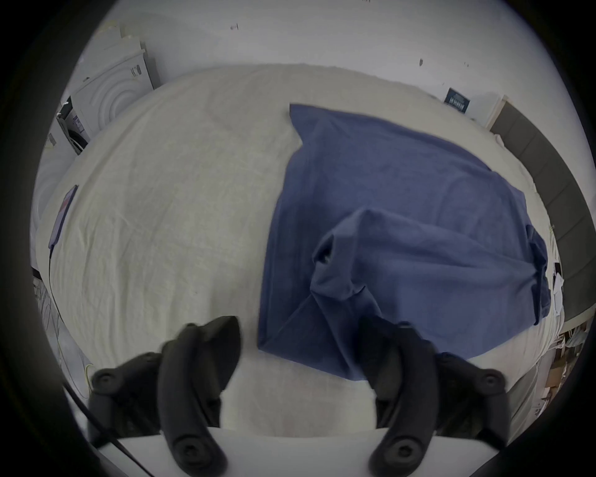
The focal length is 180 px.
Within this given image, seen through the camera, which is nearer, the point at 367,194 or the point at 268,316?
the point at 268,316

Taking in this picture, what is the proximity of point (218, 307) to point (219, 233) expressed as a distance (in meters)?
0.06

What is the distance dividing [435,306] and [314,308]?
11.0cm

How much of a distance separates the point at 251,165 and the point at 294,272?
0.12 m

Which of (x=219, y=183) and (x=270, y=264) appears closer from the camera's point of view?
(x=270, y=264)

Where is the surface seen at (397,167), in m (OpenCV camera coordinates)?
(0.123, -0.089, 0.186)

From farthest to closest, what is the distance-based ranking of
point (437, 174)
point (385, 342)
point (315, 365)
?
point (437, 174) → point (315, 365) → point (385, 342)

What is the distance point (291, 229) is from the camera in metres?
0.14

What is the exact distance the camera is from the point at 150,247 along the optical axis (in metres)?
0.13

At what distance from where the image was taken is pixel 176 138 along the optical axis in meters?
0.20

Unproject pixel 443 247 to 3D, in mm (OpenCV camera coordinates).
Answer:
(139, 8, 132)

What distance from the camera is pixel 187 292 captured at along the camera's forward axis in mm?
115

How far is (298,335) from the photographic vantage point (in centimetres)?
10.5

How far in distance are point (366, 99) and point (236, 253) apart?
1.354 ft

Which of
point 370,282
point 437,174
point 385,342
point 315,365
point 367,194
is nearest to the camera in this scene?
point 385,342

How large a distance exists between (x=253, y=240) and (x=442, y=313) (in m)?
0.18

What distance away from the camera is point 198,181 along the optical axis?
164mm

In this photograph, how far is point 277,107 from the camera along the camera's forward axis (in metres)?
0.24

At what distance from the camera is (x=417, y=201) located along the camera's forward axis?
0.17m

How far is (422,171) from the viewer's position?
0.620 feet

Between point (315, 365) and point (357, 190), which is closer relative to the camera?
point (315, 365)

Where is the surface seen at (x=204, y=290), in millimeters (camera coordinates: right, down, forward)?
(-71, 39, 117)

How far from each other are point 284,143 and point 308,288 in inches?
6.64
